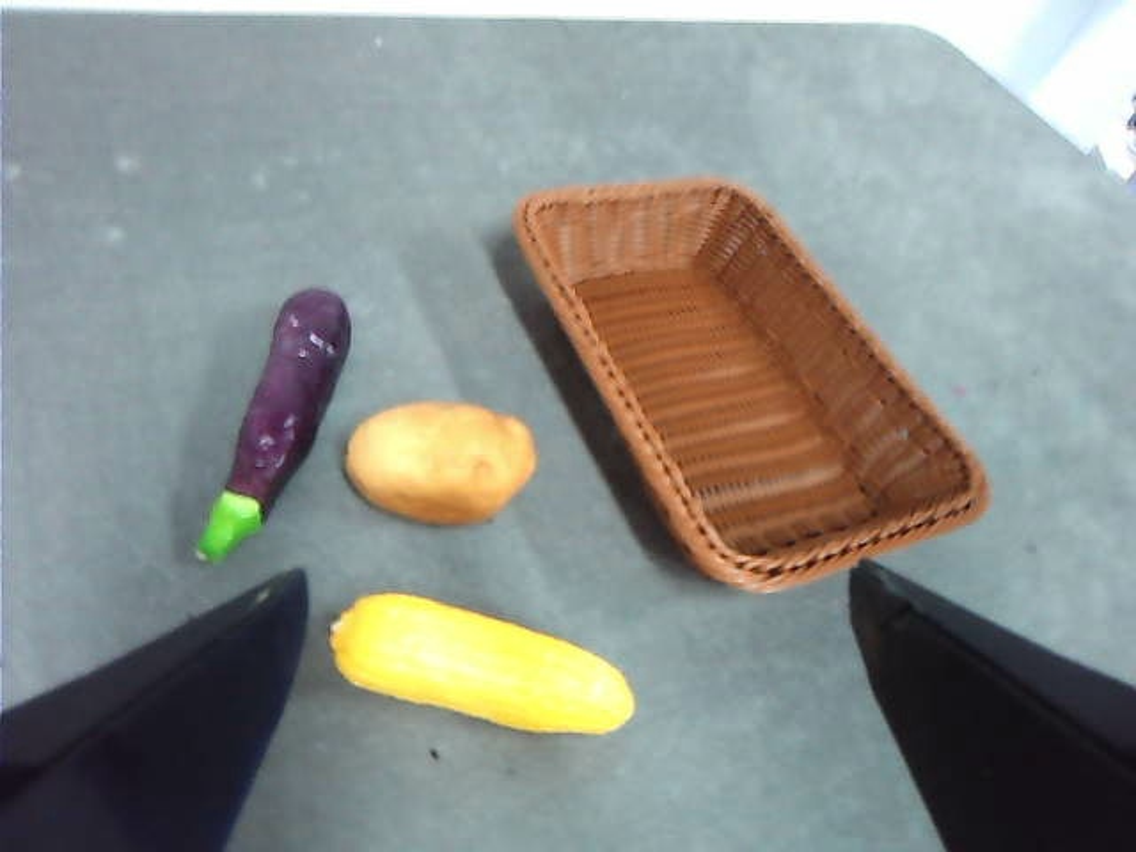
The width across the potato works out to 5.9 cm.
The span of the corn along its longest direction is 13.5 cm.
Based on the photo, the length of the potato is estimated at 9.2 cm.
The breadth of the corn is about 4.0 cm.
